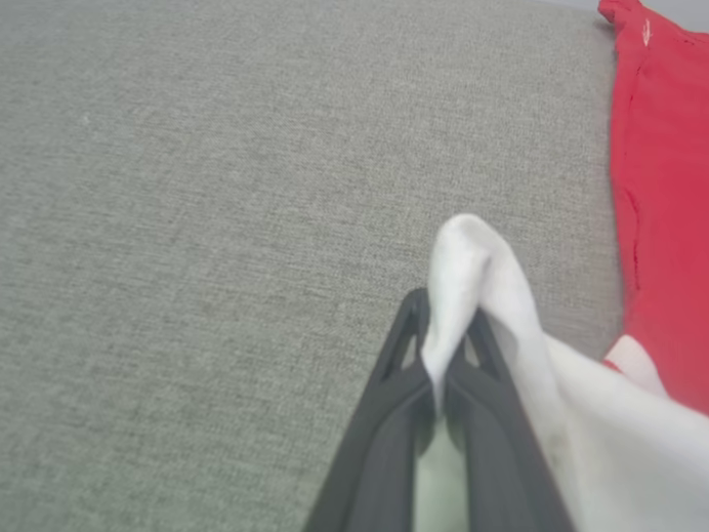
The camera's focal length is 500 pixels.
> Work out whether point (225, 515) or point (378, 260) is the more distant one.
point (378, 260)
> Work out whether point (185, 10) or point (590, 337) is the more distant one.
point (185, 10)
> Work out whether point (527, 39) or point (245, 146) is the more distant one.
point (527, 39)
> Quick one: depth of point (213, 473) (cm)?
12.2 cm
